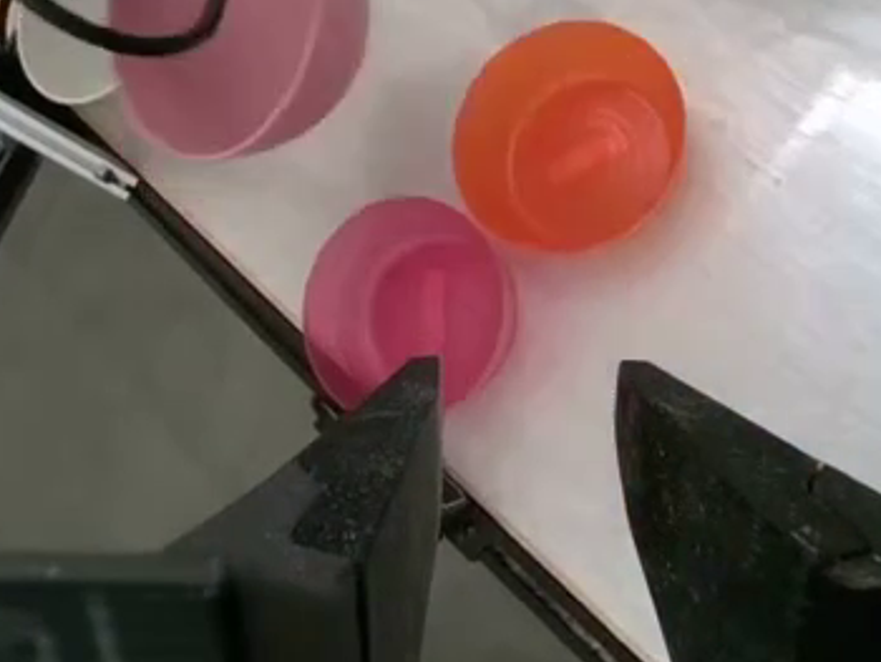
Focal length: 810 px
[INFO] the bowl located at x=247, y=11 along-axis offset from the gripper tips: 343 mm
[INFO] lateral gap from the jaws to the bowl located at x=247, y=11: 118 mm to the left
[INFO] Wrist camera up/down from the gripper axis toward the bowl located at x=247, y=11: up
